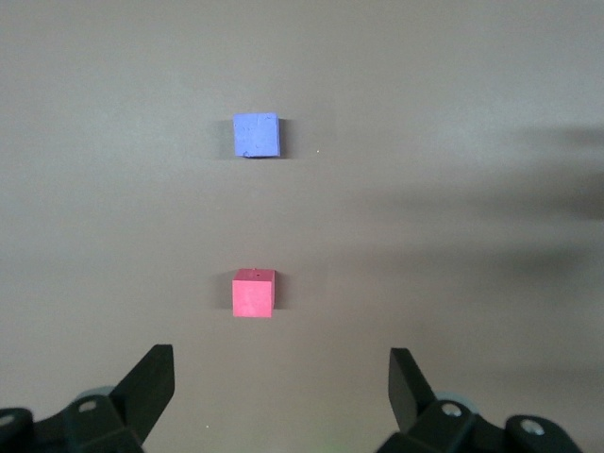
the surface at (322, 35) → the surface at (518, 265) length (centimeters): 49.1
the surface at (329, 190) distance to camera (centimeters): 59.0
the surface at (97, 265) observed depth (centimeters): 61.0
